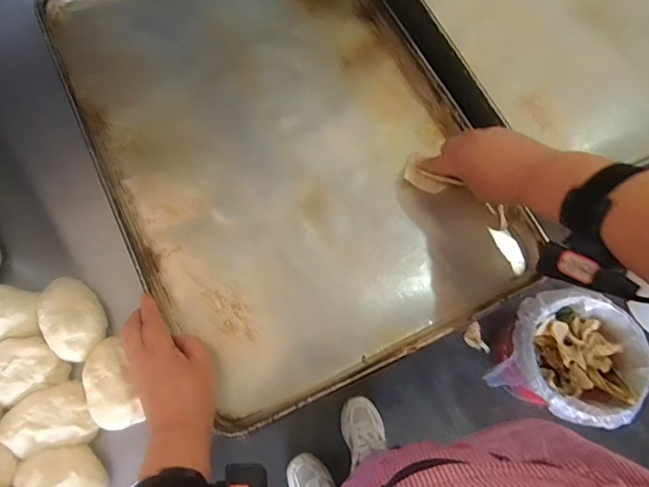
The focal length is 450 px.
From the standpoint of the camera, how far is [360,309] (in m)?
0.490

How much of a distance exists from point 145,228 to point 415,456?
1.309ft

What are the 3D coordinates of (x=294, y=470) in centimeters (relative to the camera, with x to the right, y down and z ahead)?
(-8.1, 56.2, 112.5)

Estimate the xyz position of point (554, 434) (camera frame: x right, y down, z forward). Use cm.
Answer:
(29.3, 24.6, 62.0)

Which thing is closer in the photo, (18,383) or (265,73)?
(18,383)

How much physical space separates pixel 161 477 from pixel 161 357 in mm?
97

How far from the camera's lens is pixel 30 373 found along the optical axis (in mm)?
413

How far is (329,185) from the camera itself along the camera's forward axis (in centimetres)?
52.9

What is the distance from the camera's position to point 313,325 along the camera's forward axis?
48.1cm

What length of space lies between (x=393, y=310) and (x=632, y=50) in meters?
0.427

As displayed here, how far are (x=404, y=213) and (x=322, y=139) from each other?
13.3 centimetres

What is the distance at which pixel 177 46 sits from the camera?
567 mm

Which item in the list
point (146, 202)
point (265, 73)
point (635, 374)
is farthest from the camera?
point (635, 374)

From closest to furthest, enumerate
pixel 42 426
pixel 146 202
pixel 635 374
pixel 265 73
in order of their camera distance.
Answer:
pixel 42 426 < pixel 146 202 < pixel 265 73 < pixel 635 374

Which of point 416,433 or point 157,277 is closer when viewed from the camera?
point 157,277

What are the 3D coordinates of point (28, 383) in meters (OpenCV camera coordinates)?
(-0.288, 0.136, 0.411)

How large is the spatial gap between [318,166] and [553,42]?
0.317 metres

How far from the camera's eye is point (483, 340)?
4.276ft

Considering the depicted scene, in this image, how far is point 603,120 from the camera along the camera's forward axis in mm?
547

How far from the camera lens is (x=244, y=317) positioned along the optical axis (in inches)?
18.53

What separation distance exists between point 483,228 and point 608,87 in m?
0.223

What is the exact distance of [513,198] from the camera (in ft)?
1.454

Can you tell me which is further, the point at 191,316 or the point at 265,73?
the point at 265,73
